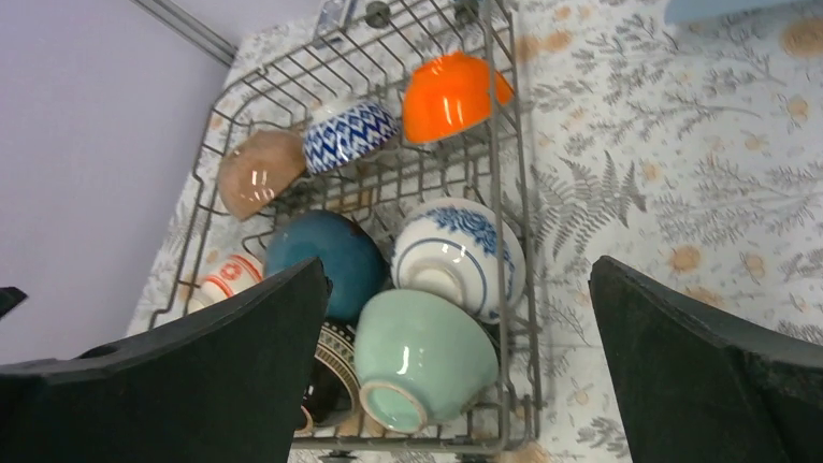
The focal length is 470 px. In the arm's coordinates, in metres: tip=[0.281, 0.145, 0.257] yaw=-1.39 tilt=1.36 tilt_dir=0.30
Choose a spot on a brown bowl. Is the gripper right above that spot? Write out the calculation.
Brown bowl: pixel (263, 164)
Spot straight below the gripper: (626, 363)
Error right in the picture ≈ -0.337 m
Error up in the picture ≈ 0.226 m
Picture right, in the arm's axes = (cos(yaw), sin(yaw)) = (cos(-1.39), sin(-1.39)) = (0.180, -0.984)
Picture up, in the arm's axes = (-sin(yaw), cos(yaw)) = (0.984, 0.180)
Move = error right × picture right + error up × picture up = -0.337 × (0.180, -0.984) + 0.226 × (0.984, 0.180) = (0.162, 0.372) m
Goal = tip + move = (0.281, 0.145) + (0.162, 0.372) = (0.443, 0.517) m
Length of the move = √(0.162² + 0.372²) = 0.406 m
Lined up (within 0.02 m)? 0.406 ≥ 0.02, so no
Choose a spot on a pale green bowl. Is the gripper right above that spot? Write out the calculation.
Pale green bowl: pixel (426, 356)
Spot straight below the gripper: (626, 363)
Error right in the picture ≈ -0.115 m
Error up in the picture ≈ 0.003 m
Picture right, in the arm's axes = (cos(yaw), sin(yaw)) = (cos(-1.39), sin(-1.39)) = (0.180, -0.984)
Picture up, in the arm's axes = (-sin(yaw), cos(yaw)) = (0.984, 0.180)
Move = error right × picture right + error up × picture up = -0.115 × (0.180, -0.984) + 0.003 × (0.984, 0.180) = (-0.018, 0.114) m
Goal = tip + move = (0.281, 0.145) + (-0.018, 0.114) = (0.263, 0.259) m
Length of the move = √((-0.018)² + 0.114²) = 0.115 m
Lined up (within 0.02 m)? 0.115 ≥ 0.02, so no
